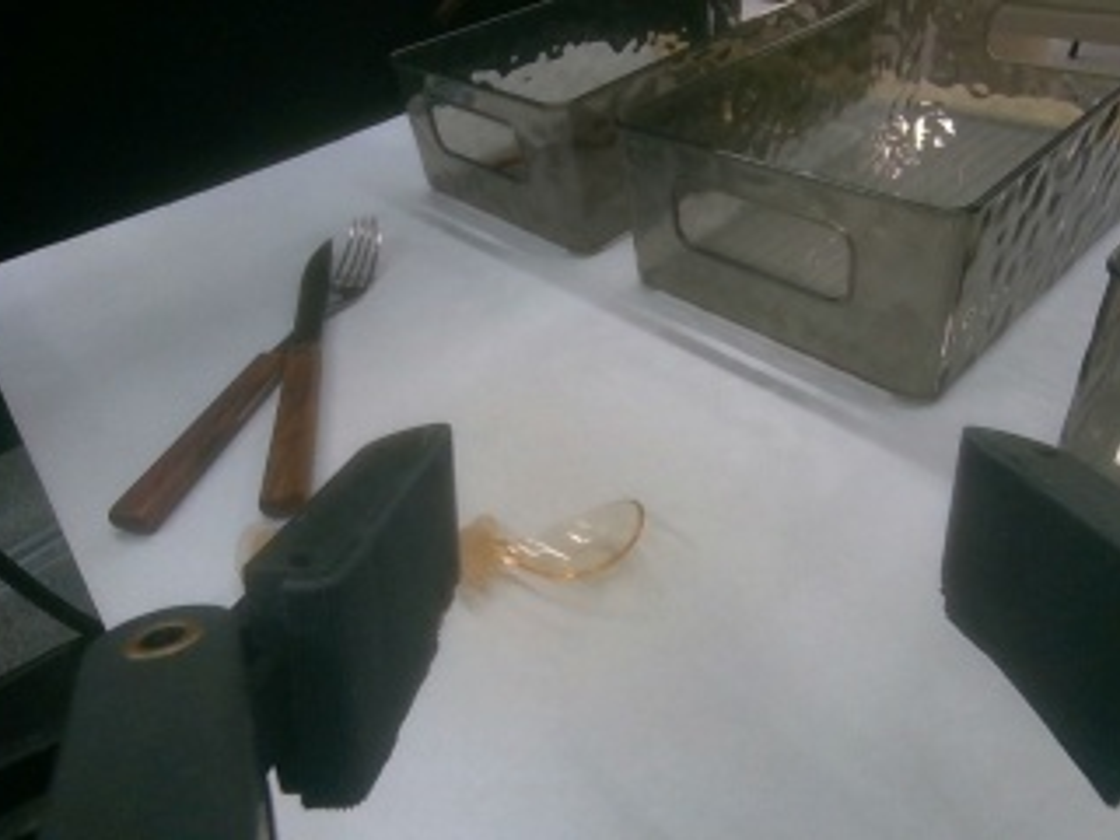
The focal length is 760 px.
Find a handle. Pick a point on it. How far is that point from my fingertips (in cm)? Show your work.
Where the fingertips would meet: pixel (692, 465), depth: about 11.2 cm
Handle: pixel (141, 509), depth: about 26.9 cm
Ahead = object depth - fingertip depth = 26.9 - 11.2 = 15.7 cm
Right of the fingertips: about -18.3 cm
Down from the fingertips: about 2.5 cm
Distance = sqrt(ahead^2 + right^2 + down^2) = sqrt(15.7^2 + (-18.3)^2 + 2.5^2) = 24.2 cm
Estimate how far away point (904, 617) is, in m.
0.212
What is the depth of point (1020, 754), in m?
0.182
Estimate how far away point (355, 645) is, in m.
0.066
